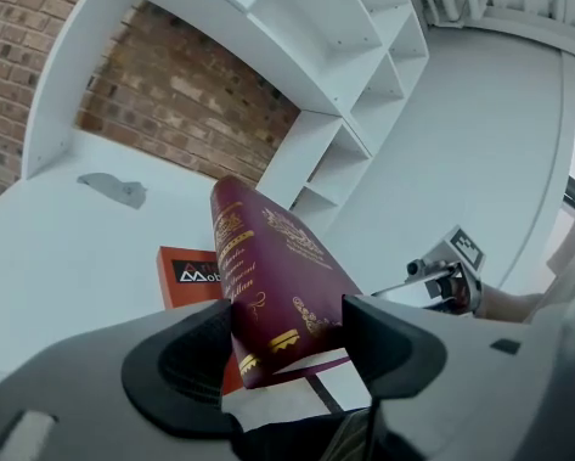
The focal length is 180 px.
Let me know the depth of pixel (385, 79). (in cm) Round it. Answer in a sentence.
Pixel (385, 79) appears at a camera distance of 58 cm.
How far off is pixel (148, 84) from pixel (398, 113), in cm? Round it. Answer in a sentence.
The straight-line distance between pixel (398, 113) and pixel (148, 84) is 98 cm.
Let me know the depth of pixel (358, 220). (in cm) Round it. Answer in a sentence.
Measured from the camera, pixel (358, 220) is 107 cm away.
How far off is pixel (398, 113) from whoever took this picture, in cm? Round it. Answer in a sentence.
Pixel (398, 113) lies at roughly 65 cm from the camera.
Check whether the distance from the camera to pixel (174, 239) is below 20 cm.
no
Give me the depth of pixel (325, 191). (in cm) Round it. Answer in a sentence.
The estimated depth of pixel (325, 191) from the camera is 85 cm.
